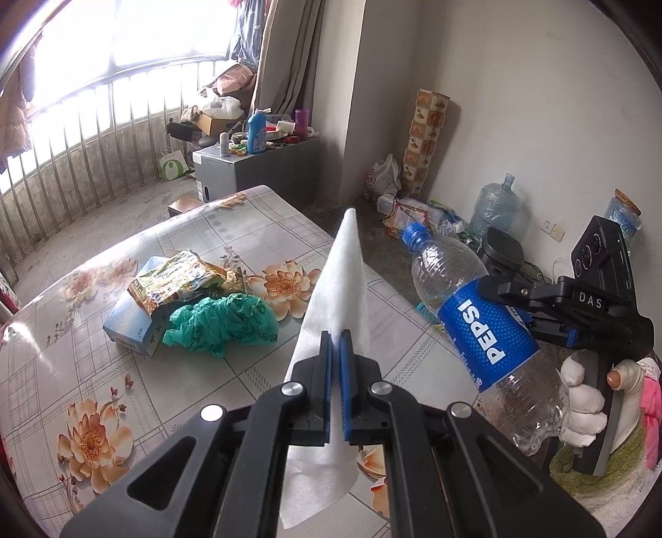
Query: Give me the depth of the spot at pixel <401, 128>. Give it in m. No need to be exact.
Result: It's 1.40 meters away.
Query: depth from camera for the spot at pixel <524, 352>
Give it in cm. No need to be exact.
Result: 14 centimeters, roughly.
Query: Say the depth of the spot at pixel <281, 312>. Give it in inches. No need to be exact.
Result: That's 11 inches.
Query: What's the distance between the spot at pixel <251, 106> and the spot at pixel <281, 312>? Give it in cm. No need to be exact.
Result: Just about 133 centimeters.
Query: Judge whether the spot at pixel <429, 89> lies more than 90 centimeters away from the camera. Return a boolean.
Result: true
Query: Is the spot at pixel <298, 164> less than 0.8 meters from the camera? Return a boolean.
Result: false
